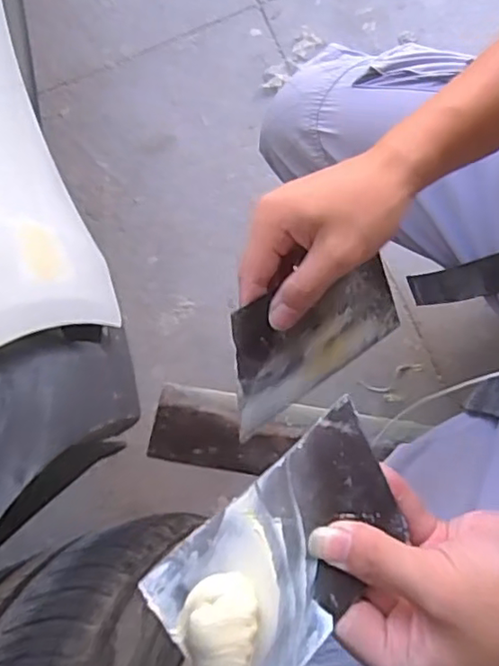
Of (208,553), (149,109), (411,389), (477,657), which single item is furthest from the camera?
(149,109)

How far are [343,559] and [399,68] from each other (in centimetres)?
38.7

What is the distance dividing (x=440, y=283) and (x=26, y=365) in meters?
0.344

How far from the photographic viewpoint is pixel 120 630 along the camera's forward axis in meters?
0.407

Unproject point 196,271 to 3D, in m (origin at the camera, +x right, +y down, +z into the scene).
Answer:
(-0.070, -0.096, 0.849)

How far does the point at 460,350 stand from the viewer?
2.512 ft

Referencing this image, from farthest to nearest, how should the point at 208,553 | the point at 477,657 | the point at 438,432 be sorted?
the point at 438,432
the point at 208,553
the point at 477,657

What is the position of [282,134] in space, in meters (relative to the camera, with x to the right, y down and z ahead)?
(0.031, -0.195, 0.541)

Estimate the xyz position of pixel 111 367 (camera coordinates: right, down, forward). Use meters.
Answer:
(-0.099, 0.017, 0.497)

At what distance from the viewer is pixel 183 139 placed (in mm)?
881

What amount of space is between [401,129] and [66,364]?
0.256 metres

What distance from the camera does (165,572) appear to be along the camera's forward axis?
327 millimetres

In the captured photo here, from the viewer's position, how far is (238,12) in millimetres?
869

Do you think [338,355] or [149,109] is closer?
[338,355]

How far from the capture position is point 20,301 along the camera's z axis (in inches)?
12.86

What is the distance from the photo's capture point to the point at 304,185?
34.8 centimetres

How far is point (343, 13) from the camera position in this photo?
830 millimetres

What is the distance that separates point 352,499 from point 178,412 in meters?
0.524

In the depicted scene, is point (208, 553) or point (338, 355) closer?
point (208, 553)

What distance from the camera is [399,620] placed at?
0.317 m

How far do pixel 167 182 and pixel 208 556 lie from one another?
645mm

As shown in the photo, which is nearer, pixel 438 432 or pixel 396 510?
pixel 396 510

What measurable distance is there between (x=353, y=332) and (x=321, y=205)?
0.104 meters
